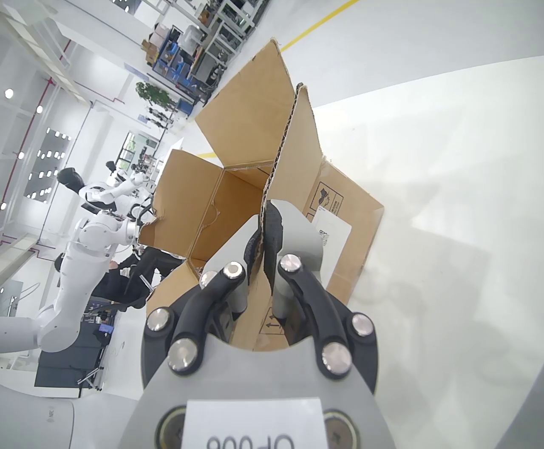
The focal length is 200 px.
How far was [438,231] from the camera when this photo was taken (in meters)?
0.249

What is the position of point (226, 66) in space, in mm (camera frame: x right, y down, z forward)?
(-915, -3521, 4615)

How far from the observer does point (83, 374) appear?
172.34 inches

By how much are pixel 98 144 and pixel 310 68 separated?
650.4cm

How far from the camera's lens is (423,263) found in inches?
9.80

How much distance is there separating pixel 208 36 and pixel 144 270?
16.413 ft

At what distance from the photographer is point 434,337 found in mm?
214

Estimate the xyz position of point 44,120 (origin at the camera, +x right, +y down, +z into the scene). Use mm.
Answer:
(-6054, -2656, 5089)

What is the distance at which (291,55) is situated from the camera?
7.220 feet

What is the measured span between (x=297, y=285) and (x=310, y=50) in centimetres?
250.0

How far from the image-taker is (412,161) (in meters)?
0.302

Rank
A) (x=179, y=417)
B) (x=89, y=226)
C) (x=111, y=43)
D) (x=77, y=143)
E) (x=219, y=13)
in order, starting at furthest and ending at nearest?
(x=77, y=143) → (x=111, y=43) → (x=219, y=13) → (x=89, y=226) → (x=179, y=417)

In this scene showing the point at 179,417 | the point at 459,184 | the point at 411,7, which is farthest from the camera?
the point at 411,7

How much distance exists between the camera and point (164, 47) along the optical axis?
4821mm

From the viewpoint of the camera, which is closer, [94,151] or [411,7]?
[411,7]

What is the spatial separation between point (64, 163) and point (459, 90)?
812.7 centimetres

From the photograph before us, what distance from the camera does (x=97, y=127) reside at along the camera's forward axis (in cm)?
558.6

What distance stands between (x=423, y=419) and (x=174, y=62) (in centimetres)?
677.7

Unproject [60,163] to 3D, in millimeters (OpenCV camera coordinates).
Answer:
(-5846, -1525, 5480)

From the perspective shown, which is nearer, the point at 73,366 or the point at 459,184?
the point at 459,184

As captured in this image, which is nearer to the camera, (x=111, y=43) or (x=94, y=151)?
(x=111, y=43)

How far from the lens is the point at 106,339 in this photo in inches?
178.80

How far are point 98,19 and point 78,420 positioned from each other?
7.392 m
